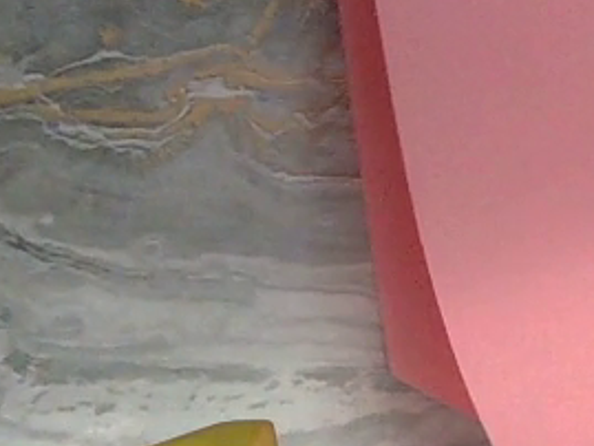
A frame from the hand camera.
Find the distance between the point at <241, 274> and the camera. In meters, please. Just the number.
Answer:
0.154
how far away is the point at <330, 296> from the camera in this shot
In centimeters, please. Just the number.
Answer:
16.4
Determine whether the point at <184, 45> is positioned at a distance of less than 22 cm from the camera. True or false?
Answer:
True
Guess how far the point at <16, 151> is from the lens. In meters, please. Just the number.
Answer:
0.130
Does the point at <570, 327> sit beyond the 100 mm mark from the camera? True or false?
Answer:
True
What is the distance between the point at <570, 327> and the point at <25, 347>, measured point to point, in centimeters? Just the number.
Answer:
10.9
